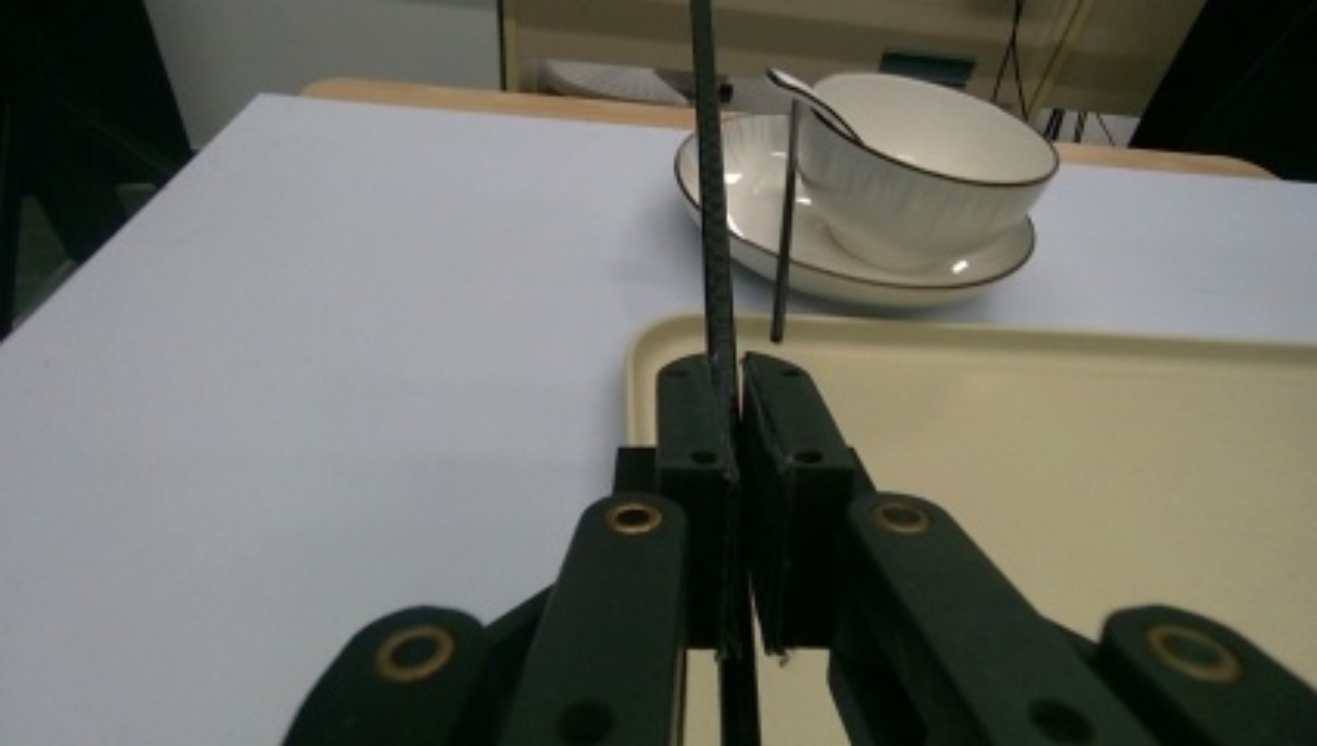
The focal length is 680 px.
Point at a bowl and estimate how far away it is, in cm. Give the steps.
Pixel: (927, 191)
Edges: (798, 139), (1025, 215)
Apparent span = sqrt((1025 - 798)^2 + (215 - 139)^2) = 239 px
Actual span: about 10.1 cm
Distance from the camera = focal length * actual span / apparent span = 680 * 10.1 / 239 = 28.7 cm
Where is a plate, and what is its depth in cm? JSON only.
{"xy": [830, 275], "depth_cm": 27.4}
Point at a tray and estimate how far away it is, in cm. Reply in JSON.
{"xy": [1113, 455], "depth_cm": 25.7}
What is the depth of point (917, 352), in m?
0.288
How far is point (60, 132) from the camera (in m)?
1.081
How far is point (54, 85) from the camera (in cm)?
103.7
